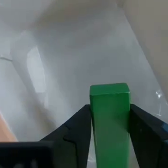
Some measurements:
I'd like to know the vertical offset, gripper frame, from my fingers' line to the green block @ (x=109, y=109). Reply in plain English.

Go 0.007 m up.

